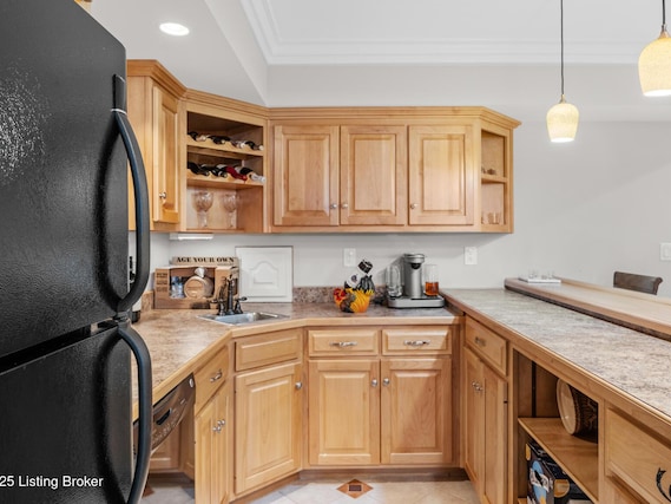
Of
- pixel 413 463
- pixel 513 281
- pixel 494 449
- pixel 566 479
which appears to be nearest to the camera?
pixel 566 479

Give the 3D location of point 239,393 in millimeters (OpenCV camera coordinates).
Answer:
(-463, 688, 2099)

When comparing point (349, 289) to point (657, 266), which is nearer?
point (349, 289)

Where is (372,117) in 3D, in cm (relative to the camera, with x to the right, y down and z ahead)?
(23, -84, 268)

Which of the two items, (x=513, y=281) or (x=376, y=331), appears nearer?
(x=376, y=331)

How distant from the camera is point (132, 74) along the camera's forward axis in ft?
6.56

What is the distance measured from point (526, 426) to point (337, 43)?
2340 millimetres

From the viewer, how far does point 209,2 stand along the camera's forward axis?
161 cm

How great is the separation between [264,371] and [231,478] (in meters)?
0.51

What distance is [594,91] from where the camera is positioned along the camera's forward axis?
8.81 feet

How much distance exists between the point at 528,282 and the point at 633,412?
77.3 inches

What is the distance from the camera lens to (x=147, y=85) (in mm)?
2025

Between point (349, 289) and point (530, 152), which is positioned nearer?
point (349, 289)

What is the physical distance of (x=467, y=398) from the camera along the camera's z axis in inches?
88.4

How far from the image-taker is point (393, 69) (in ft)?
8.89

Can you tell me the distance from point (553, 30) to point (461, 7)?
65cm

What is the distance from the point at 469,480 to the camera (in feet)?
7.70

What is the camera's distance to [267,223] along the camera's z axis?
269 centimetres

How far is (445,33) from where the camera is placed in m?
2.55

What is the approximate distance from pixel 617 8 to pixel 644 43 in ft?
1.78

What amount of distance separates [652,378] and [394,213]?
1.79 m

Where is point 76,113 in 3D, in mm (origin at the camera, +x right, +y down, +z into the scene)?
(-326, -174, 550)

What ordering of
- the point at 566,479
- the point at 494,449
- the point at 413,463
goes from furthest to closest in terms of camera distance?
the point at 413,463 > the point at 494,449 > the point at 566,479
